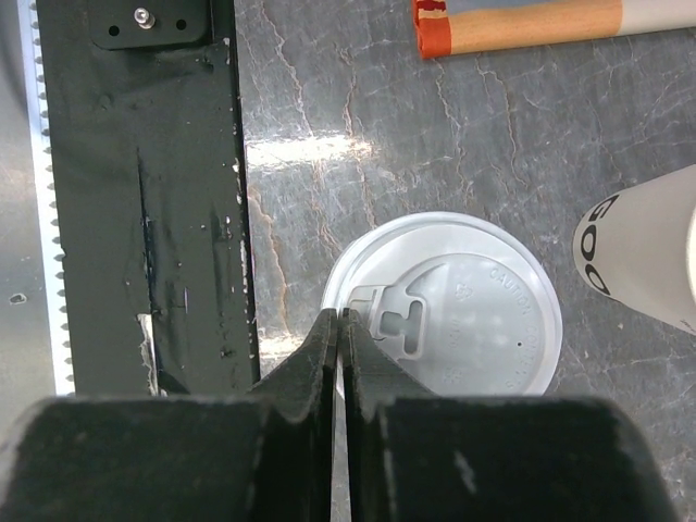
Q1. How far off is the paper cup @ (634,244) from whoever took this picture? Report lengths in cm.
A1. 17.8 cm.

Q2. Do I correct left or right to get aligned with the paper cup @ (634,244)?
A2. Right.

Q3. how far left-right is the white sip lid relative to the hand
Report lengths in cm.
A3. 3.7 cm right.

Q4. How far should I advance the hand so its fingertips are level with the white sip lid? Report lengths in cm.
A4. 0.5 cm.

